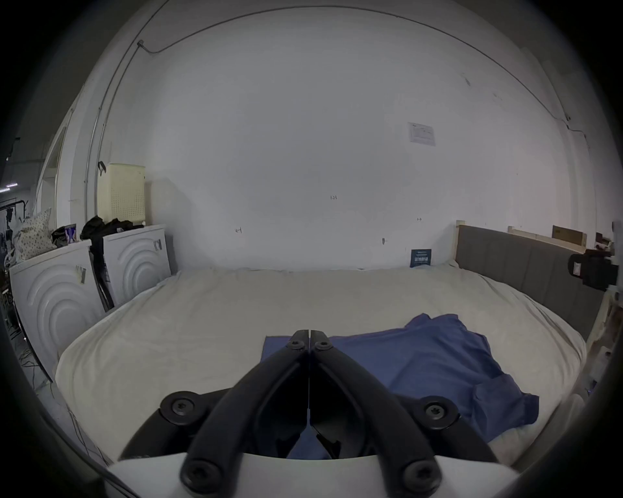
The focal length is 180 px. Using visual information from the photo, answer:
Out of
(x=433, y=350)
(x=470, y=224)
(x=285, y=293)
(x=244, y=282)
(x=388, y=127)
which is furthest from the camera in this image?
(x=470, y=224)

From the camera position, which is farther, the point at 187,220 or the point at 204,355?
the point at 187,220

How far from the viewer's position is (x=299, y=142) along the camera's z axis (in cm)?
107.3

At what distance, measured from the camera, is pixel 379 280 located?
94.6 cm

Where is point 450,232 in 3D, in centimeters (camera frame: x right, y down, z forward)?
(106.0, -13.2, 114.9)

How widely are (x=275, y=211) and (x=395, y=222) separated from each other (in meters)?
0.80

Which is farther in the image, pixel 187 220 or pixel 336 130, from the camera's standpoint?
pixel 187 220

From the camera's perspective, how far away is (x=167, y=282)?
856 mm

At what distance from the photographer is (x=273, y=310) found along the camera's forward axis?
672mm

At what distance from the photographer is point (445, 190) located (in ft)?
3.57

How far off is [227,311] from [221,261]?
724 mm

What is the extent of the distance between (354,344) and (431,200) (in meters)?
1.15

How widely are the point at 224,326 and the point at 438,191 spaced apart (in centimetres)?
150.1

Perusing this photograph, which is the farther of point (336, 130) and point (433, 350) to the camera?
point (336, 130)

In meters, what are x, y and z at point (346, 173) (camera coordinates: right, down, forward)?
(0.219, -0.490, 1.107)

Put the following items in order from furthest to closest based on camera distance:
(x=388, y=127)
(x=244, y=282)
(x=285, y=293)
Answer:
(x=388, y=127)
(x=244, y=282)
(x=285, y=293)

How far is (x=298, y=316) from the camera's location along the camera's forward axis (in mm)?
632

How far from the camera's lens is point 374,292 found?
805 millimetres

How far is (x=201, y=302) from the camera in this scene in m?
0.69

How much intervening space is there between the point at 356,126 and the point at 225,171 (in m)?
0.95

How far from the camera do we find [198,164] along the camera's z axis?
43.84 inches

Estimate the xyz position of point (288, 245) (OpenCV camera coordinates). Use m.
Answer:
(-0.157, -0.029, 1.216)

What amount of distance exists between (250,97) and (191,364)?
155.3 centimetres
